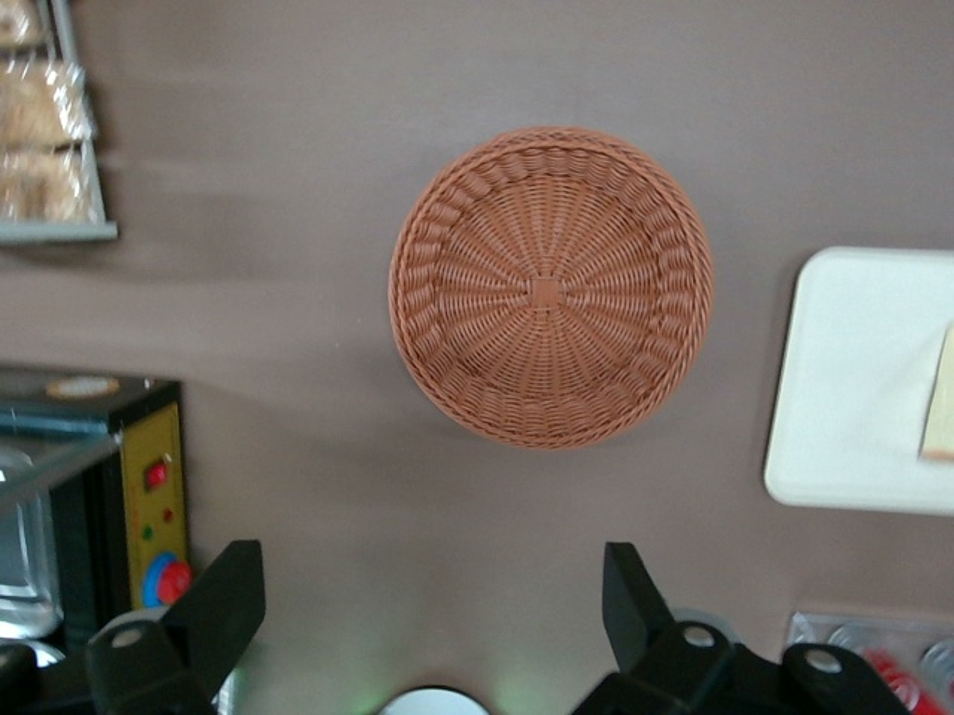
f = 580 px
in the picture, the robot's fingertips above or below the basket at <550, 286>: below
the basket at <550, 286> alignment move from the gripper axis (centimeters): 8.2 to the right; 6.1 up
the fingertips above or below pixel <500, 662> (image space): above
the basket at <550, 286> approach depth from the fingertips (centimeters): 41.3
